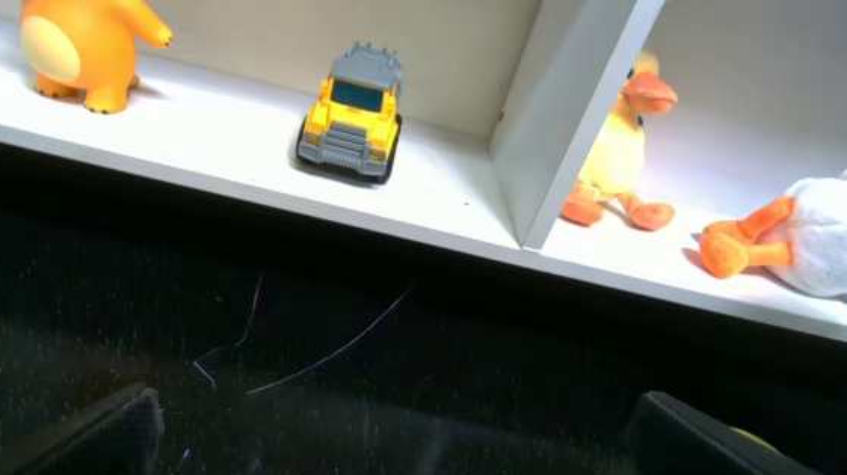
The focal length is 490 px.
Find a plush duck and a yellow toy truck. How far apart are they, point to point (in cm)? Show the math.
Plush duck: pixel (609, 175), depth ≈ 34.3 cm
Yellow toy truck: pixel (354, 121), depth ≈ 29.5 cm
Offset across the image ≈ 18.0 cm
Depth offset = 34.3 - 29.5 = 4.8 cm
Total distance = √(offset across the image² + depth offset²) = √(18.0² + 4.8²) = 18.6 cm
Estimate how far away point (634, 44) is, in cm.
24.3
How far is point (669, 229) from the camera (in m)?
0.380
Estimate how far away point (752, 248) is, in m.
0.333
